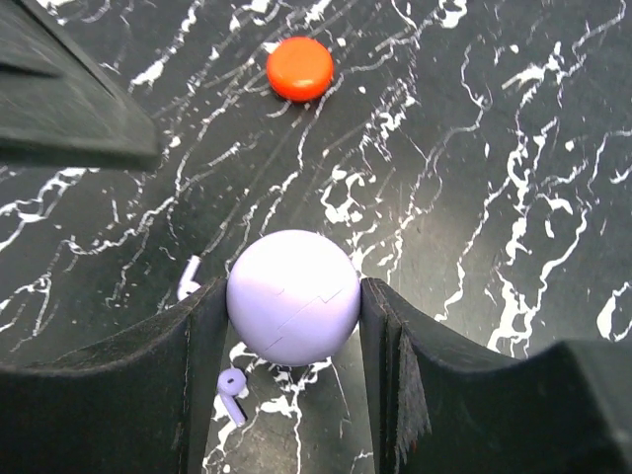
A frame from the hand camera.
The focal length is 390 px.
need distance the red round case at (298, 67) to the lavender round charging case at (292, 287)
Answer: Around 0.204 m.
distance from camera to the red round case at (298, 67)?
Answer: Around 0.280 m.
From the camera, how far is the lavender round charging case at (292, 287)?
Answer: Around 0.132 m.
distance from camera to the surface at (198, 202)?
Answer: Around 0.274 m.
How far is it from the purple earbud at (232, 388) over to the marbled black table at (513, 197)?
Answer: Around 0.222 m.
